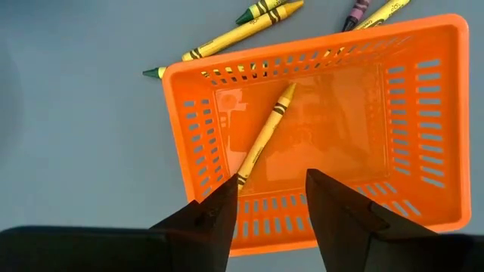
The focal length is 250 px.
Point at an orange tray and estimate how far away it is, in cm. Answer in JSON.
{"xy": [373, 128], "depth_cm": 18.0}
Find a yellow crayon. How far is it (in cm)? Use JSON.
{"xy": [283, 103], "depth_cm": 17.1}
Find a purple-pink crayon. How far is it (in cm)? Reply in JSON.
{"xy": [352, 22], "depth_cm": 16.5}
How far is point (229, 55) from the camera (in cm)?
12.0
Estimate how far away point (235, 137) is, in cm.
18.7
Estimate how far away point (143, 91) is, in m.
0.19
